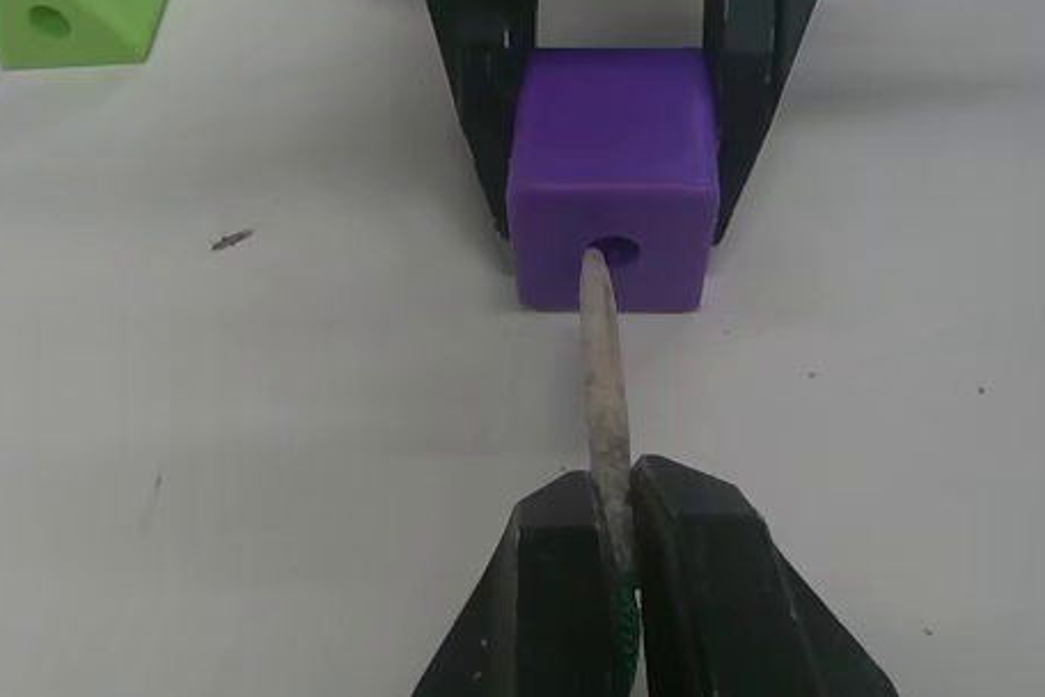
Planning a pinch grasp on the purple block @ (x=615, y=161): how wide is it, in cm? 2.8 centimetres
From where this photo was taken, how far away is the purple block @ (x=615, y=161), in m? 0.121 metres
